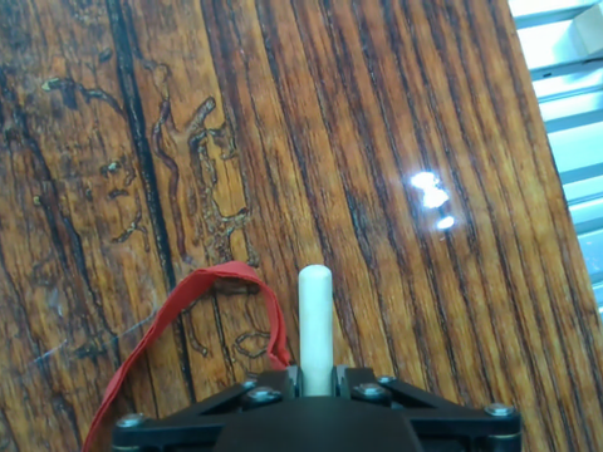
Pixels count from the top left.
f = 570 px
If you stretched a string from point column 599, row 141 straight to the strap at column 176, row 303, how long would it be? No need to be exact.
33 centimeters
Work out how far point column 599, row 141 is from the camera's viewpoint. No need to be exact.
42 centimeters
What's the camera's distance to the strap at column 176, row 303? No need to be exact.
36 centimeters
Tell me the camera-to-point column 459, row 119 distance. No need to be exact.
40 centimeters
